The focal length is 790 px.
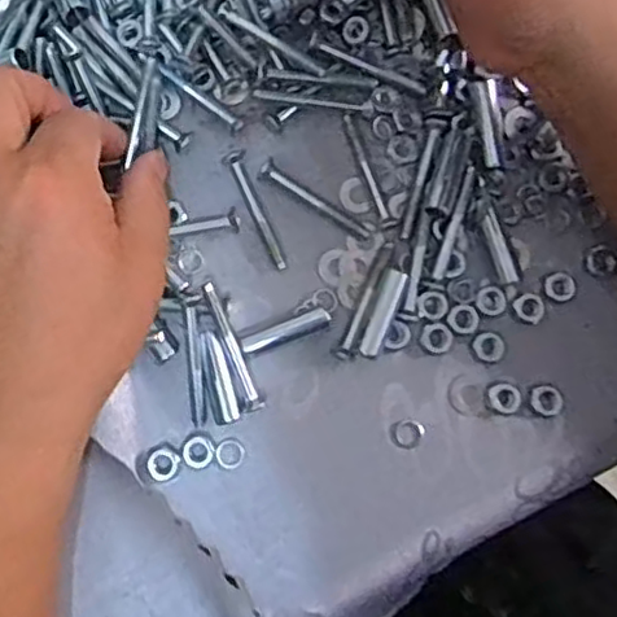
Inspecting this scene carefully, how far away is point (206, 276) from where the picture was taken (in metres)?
0.348

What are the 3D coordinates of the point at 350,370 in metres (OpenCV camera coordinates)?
(0.017, 0.025, 0.354)

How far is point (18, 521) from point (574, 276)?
0.250 metres

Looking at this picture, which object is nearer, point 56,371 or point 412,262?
point 56,371

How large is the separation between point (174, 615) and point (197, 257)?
14.6 centimetres

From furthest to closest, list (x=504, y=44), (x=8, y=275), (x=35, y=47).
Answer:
(x=35, y=47) > (x=504, y=44) > (x=8, y=275)

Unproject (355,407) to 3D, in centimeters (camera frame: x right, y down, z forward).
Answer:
(1.9, 4.1, 35.5)

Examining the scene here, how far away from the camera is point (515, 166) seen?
364 mm

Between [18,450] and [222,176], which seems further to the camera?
[222,176]

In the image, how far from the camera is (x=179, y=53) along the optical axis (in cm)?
33.8

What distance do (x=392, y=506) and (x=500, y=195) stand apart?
5.61 inches

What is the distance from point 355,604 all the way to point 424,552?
0.036m

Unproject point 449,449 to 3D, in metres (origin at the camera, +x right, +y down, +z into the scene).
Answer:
(0.058, 0.058, 0.358)

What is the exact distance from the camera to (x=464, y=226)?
361 millimetres

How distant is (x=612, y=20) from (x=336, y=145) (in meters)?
0.132

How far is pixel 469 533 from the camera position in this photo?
14.25 inches

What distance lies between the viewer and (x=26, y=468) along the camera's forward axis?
0.844 ft

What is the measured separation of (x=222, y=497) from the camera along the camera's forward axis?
0.344 m

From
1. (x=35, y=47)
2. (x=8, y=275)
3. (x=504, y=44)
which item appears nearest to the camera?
(x=8, y=275)

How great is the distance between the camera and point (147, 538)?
0.340 metres

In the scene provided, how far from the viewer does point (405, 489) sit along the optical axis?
1.168ft

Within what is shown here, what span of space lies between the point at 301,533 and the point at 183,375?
8.2 cm

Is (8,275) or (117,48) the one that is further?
(117,48)
